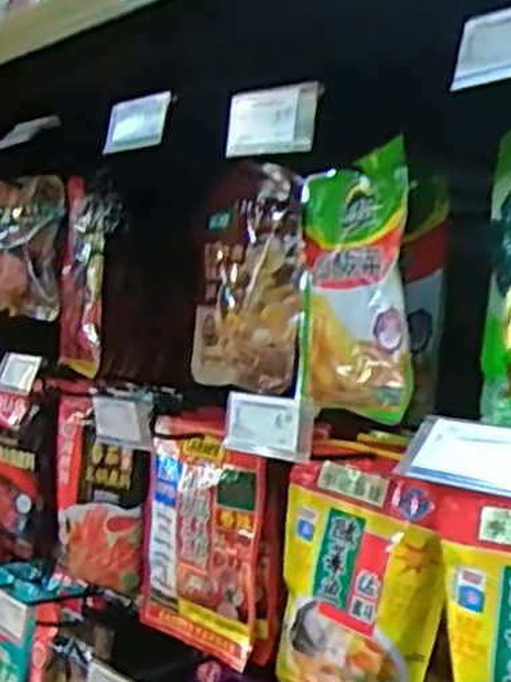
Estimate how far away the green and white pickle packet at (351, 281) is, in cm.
62.9
